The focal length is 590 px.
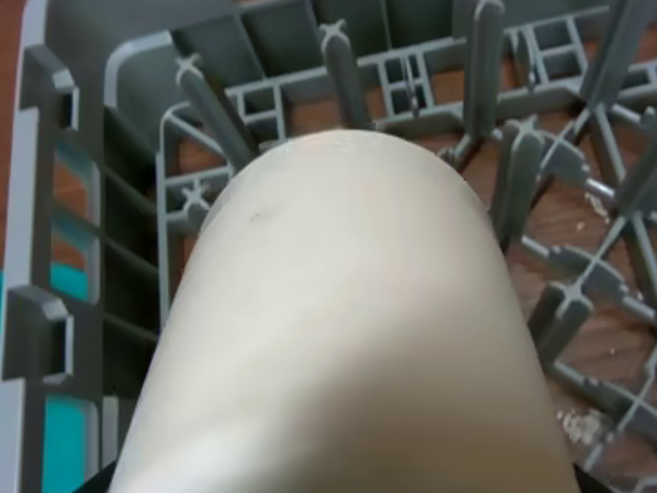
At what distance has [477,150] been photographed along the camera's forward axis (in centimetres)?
26.9

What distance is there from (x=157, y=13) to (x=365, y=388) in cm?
23.2

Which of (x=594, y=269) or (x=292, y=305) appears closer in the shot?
(x=292, y=305)

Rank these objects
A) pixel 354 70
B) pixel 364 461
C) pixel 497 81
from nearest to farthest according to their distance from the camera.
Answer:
1. pixel 364 461
2. pixel 354 70
3. pixel 497 81

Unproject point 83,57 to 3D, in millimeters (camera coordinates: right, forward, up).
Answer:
(-99, 243, 76)

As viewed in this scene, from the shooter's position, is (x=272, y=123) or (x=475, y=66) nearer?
(x=475, y=66)

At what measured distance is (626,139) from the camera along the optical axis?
0.257 meters

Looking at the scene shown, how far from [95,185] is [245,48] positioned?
0.314ft

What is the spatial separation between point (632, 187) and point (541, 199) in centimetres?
3.8

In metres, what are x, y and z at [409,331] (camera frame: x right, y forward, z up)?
(0.009, 0.068, -0.010)

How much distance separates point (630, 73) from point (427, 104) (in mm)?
89

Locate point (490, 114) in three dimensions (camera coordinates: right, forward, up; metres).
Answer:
(0.068, 0.251, 0.056)

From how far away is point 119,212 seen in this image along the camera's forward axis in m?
0.251

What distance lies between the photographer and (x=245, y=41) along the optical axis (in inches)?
10.75

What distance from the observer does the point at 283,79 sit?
11.50 inches

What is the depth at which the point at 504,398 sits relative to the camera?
2.66 inches

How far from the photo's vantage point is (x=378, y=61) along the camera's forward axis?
0.285m

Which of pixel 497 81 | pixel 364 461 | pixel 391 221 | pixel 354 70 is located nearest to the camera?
pixel 364 461

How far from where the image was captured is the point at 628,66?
0.234m

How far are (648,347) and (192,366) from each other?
0.209m

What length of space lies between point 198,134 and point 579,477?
25.5cm

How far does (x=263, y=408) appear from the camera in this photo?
0.062 m

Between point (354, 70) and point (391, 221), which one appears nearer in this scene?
point (391, 221)
